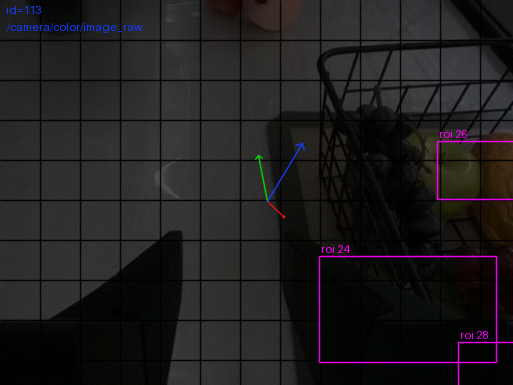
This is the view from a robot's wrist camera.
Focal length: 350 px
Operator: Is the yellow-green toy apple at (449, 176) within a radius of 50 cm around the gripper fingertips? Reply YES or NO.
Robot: YES
